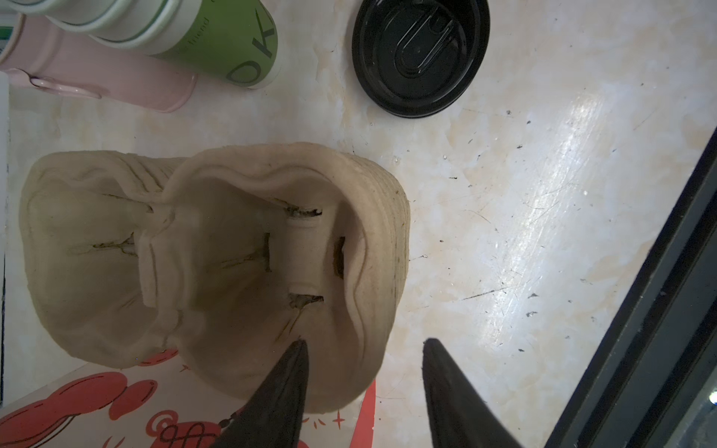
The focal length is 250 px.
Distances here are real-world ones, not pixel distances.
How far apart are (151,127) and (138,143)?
2.6cm

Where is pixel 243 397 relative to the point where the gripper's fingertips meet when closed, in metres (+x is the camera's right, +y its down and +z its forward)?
(-0.051, 0.024, 0.014)

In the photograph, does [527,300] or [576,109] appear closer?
[576,109]

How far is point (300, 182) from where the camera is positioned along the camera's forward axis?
0.096m

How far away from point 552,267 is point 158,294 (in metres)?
0.252

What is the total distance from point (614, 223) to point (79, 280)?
0.357 meters

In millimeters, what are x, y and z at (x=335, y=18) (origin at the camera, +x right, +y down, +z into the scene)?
(-22, -155, 210)

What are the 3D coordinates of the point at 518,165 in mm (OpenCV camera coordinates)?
(121, -35, 192)

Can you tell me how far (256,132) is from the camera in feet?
0.788

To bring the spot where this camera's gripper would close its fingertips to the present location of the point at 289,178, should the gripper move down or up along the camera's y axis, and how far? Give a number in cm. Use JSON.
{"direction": "up", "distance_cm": 6.3}

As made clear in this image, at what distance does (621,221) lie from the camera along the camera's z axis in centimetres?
18.2

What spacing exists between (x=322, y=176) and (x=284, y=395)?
0.065 m

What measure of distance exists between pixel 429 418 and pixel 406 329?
0.145m

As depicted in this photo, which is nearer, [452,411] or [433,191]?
[452,411]

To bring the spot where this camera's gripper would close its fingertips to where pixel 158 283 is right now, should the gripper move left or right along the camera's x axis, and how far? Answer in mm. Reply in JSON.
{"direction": "left", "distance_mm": 87}

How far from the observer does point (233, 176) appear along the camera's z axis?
0.322 feet

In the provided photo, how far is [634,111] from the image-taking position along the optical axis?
6.78 inches

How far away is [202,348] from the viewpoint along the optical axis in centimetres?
11.3

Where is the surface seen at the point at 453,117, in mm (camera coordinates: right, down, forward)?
(73, -72, 199)

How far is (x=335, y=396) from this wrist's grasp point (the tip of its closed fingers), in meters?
0.021

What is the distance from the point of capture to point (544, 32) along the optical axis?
0.178m

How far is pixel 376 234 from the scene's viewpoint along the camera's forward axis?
88 mm

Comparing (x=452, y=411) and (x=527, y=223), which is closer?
(x=452, y=411)

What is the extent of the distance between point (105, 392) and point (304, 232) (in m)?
0.174

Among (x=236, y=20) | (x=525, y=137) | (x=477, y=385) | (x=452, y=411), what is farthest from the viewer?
(x=477, y=385)

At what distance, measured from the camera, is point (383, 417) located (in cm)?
24.5

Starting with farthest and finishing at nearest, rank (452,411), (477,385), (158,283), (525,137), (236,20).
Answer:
(477,385), (525,137), (236,20), (158,283), (452,411)
